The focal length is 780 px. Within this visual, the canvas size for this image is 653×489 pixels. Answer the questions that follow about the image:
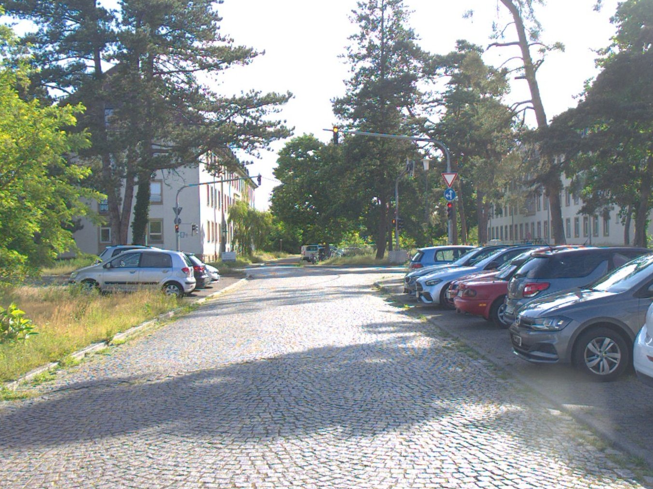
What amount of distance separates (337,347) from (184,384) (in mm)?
3558

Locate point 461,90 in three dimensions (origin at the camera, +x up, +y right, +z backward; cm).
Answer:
(1298, 1196, -6854)

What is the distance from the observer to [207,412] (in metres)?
7.33

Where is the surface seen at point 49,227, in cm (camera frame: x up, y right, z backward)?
(47, -818, -2311)

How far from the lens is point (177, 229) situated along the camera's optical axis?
6294 centimetres

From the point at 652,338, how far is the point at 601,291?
213 centimetres

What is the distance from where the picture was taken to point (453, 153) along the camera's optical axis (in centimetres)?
5773

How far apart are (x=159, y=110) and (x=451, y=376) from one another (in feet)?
127

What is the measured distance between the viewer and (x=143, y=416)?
283 inches

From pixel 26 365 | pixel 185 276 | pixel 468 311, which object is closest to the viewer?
pixel 26 365

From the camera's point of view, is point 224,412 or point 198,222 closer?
point 224,412

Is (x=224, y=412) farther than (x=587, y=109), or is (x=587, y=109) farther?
(x=587, y=109)

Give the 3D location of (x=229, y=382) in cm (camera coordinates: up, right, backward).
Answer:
(-149, -110, -880)

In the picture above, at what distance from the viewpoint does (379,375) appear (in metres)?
9.29

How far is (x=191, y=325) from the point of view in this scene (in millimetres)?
16000

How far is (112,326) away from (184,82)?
110ft

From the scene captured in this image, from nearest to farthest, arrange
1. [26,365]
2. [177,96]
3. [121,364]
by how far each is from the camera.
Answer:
[26,365], [121,364], [177,96]

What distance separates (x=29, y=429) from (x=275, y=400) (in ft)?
7.36

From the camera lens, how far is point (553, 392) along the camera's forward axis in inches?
326

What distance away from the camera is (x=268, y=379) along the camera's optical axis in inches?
353

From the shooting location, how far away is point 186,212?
72387 millimetres

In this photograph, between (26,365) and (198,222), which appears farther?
(198,222)

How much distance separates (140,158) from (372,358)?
31642 millimetres
